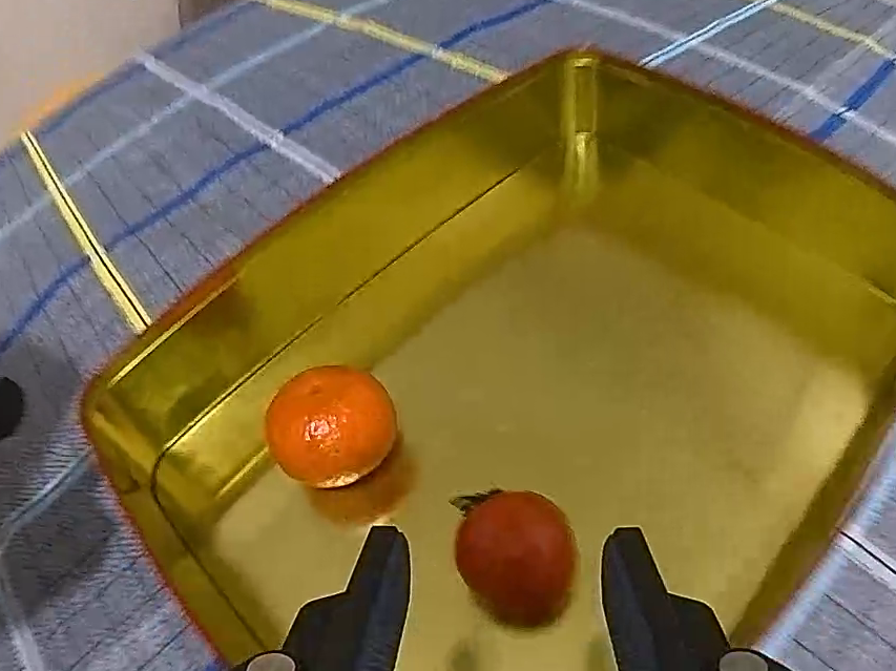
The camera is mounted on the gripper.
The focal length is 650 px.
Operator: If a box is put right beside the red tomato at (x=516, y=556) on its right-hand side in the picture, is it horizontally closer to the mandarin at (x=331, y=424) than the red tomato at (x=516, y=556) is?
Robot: No.
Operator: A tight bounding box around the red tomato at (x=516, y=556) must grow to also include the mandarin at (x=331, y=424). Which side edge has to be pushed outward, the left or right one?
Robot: Left.
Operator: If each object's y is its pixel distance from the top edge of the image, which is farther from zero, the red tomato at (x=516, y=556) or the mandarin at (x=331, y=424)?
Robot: The red tomato.
